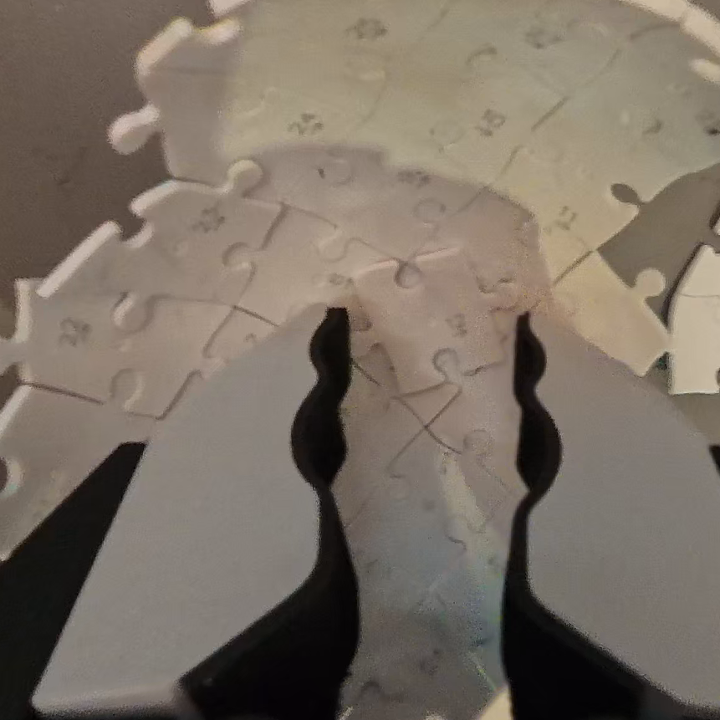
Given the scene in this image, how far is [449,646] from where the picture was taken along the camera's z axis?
0.137 meters

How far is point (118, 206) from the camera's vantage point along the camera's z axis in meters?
0.141

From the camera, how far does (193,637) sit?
2.70 inches

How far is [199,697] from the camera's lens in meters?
0.064

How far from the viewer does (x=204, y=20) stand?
128 mm

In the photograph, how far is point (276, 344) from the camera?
0.115 meters

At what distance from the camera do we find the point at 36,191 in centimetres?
13.9
